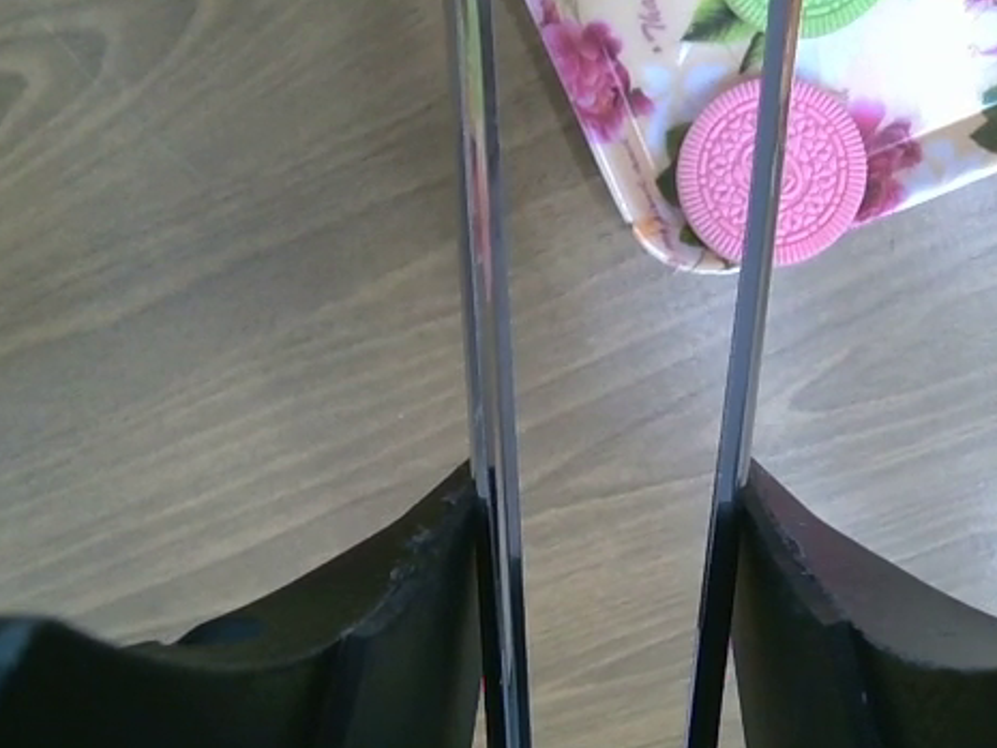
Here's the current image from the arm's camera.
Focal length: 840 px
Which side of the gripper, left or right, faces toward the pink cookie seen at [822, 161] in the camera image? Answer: right
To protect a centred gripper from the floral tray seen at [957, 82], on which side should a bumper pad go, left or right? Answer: right
